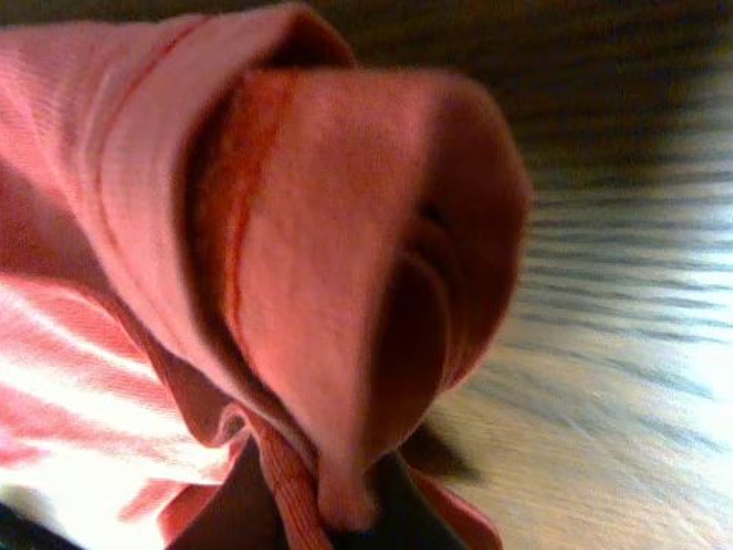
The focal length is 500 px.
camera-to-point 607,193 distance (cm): 6.5
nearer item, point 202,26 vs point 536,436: point 202,26
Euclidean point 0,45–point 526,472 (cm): 13.3
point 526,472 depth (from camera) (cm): 10.5
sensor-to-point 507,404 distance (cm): 9.5
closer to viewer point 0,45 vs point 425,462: point 0,45
